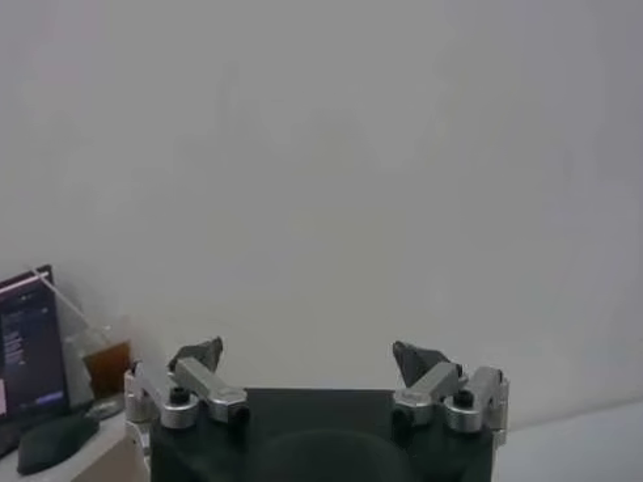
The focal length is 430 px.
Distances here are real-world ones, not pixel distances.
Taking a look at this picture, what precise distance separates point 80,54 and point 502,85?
698 mm

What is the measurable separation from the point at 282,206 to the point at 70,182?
15.84 inches

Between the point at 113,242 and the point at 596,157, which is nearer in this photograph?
the point at 596,157

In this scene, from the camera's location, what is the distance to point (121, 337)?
682 mm

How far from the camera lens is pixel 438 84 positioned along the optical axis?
63.9 cm

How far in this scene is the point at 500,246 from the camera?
0.641 metres

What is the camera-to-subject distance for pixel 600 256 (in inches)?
24.41

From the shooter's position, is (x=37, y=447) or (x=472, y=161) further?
(x=472, y=161)

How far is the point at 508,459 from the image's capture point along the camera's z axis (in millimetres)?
579

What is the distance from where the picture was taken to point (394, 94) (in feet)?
2.133

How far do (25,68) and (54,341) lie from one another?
19.61 inches

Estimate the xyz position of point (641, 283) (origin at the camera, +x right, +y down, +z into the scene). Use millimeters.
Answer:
(437, 58, 615)

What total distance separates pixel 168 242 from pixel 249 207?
161 mm

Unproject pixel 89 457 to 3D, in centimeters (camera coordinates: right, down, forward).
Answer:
(-26.8, 25.0, 47.5)

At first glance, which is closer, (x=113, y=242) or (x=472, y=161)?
(x=472, y=161)

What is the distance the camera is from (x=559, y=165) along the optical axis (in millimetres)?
620

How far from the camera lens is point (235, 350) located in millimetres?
722
